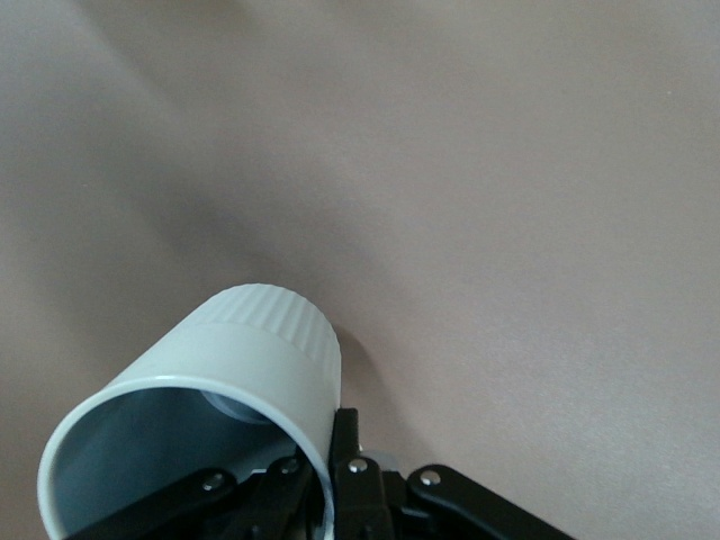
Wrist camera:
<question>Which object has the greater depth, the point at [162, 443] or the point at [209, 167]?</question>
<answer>point at [209, 167]</answer>
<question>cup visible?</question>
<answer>Yes</answer>
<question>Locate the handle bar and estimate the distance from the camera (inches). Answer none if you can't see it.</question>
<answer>none</answer>
